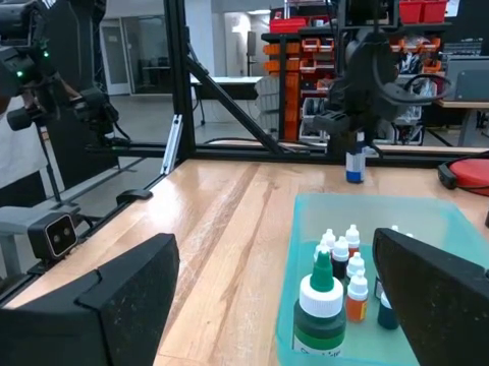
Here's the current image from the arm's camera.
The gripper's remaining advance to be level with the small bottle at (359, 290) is 143 millimeters.
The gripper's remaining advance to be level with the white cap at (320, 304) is 72 millimeters.
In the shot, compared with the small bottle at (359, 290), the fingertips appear higher.
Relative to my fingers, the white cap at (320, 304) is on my right.
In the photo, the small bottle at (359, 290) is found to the right of the gripper.
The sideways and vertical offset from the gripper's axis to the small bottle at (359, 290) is 90 millimeters to the right and 133 millimeters down.
